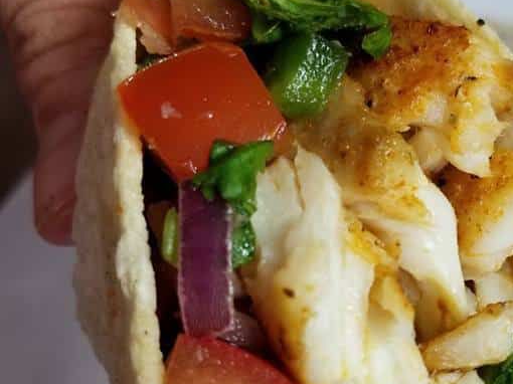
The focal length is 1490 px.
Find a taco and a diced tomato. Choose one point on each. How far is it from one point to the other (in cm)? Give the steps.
Taco: pixel (328, 277), depth ≈ 22.4 cm
Diced tomato: pixel (198, 106), depth ≈ 23.1 cm
Offset in the image plane ≈ 3.3 cm
Depth offset = 23.1 − 22.4 = 0.7 cm
Total distance = √(offset in the image plane² + depth offset²) = √(3.3² + 0.7²) = 3.4 cm
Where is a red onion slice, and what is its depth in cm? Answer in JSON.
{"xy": [204, 263], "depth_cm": 22.6}
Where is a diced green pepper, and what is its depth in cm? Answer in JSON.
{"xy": [305, 73], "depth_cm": 24.1}
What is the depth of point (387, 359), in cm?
23.0
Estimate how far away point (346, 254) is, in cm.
22.8
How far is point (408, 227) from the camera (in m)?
0.234
